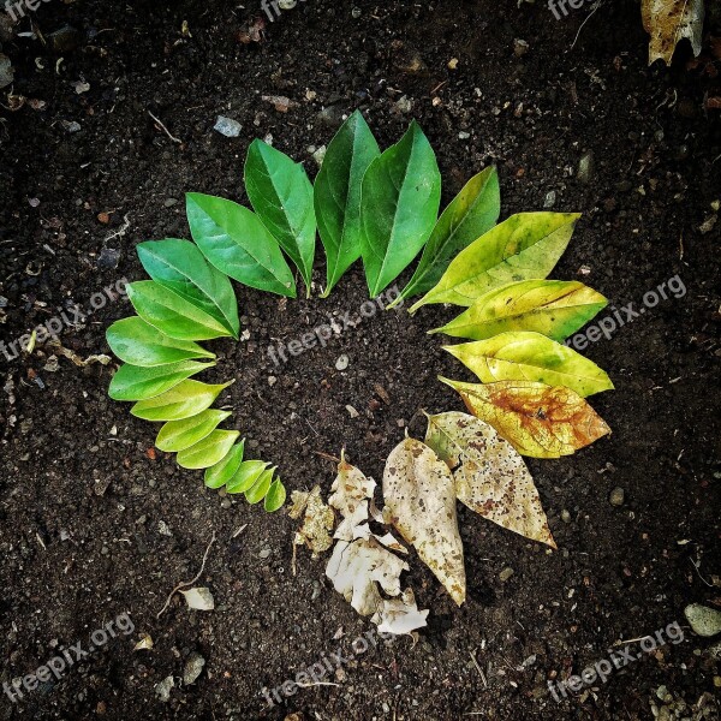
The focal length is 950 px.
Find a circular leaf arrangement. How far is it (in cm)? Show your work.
Pixel: (385, 245)
Endpoints: (129, 285), (608, 379)
Apparent size = √((608 - 129)² + (379 - 285)²) = 488 px
Real size ≈ 23.6 cm
Distance from the camera = focal length × real size / apparent size = 950 × 23.6 / 488 = 45.9 cm
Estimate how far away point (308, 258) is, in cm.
46.5
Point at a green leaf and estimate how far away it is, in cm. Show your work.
Pixel: (343, 195)
Endpoints: (326, 296), (357, 111)
Apparent size = √((357 - 326)² + (296 - 111)²) = 188 px
Real size ≈ 9.0 cm
Distance from the camera = focal length × real size / apparent size = 950 × 9.0 / 188 = 45.5 cm
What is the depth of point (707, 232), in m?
0.463
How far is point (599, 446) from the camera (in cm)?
46.6
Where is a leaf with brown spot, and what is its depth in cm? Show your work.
Pixel: (534, 416)
Endpoints: (440, 379), (603, 435)
Apparent size = √((603 - 440)² + (435 - 379)²) = 172 px
Real size ≈ 8.3 cm
Distance from the camera = focal length × real size / apparent size = 950 × 8.3 / 172 = 45.8 cm
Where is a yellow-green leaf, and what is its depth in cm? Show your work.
Pixel: (528, 310)
Endpoints: (429, 331), (606, 299)
Apparent size = √((606 - 429)² + (331 - 299)²) = 180 px
Real size ≈ 8.6 cm
Distance from the camera = focal length × real size / apparent size = 950 × 8.6 / 180 = 45.4 cm
